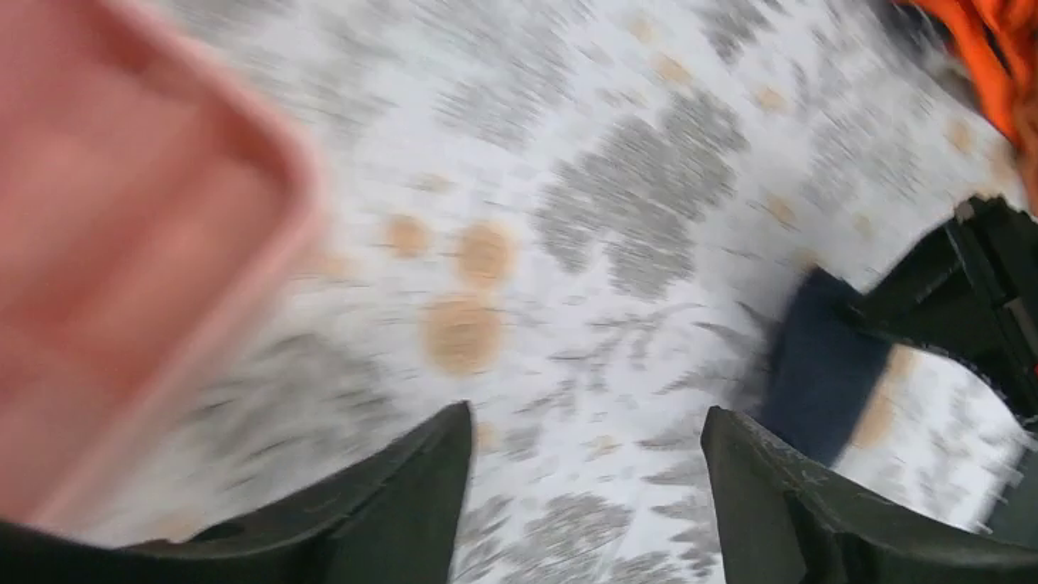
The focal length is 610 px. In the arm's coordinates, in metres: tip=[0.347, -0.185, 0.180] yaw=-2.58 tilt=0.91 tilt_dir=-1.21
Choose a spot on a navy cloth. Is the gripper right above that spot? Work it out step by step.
Navy cloth: pixel (825, 358)
Spot straight below the gripper: (518, 386)
Gap right in the picture ≈ 0.161 m
Gap up in the picture ≈ 0.015 m
Picture right, in the arm's axes = (cos(yaw), sin(yaw)) = (cos(-2.58), sin(-2.58)) = (-0.846, -0.533)
Picture up, in the arm's axes = (-sin(yaw), cos(yaw)) = (0.533, -0.846)
Move = gap right × picture right + gap up × picture up = 0.161 × (-0.846, -0.533) + 0.015 × (0.533, -0.846) = (-0.128, -0.099) m
Target = tip + move = (0.347, -0.185) + (-0.128, -0.099) = (0.219, -0.284) m
Distance to move = √((-0.128)² + (-0.099)²) = 0.162 m
Lined up (within 0.02 m)? 0.162 ≥ 0.02, so no
